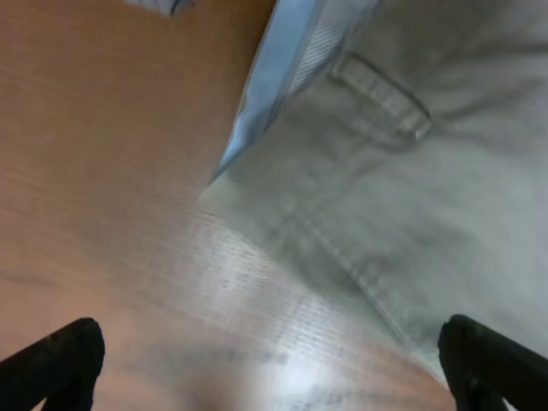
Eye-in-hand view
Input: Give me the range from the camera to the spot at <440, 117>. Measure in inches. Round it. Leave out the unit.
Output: 7
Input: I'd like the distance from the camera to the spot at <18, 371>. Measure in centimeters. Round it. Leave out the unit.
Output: 7
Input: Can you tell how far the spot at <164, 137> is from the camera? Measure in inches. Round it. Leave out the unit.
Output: 7
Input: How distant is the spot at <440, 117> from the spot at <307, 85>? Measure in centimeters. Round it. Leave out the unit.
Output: 6
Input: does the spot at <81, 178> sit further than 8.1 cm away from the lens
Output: Yes
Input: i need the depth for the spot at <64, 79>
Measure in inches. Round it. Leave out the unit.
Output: 7
